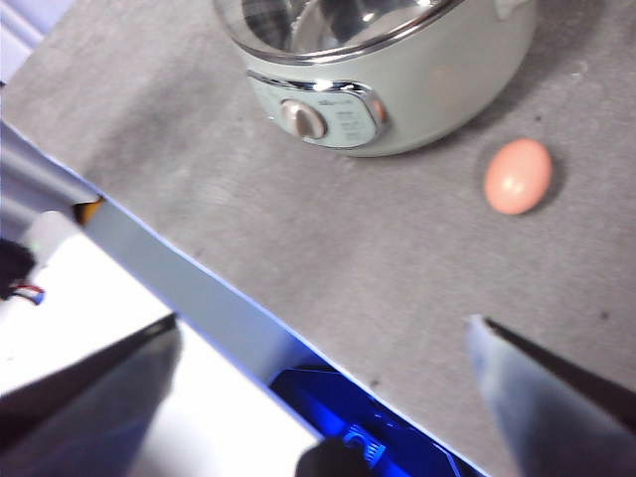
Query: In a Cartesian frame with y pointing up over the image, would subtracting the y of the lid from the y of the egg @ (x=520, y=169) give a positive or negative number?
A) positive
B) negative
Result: B)
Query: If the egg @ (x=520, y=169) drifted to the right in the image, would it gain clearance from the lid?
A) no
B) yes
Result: B)
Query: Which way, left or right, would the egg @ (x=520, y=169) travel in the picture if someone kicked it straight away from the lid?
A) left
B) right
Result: B)
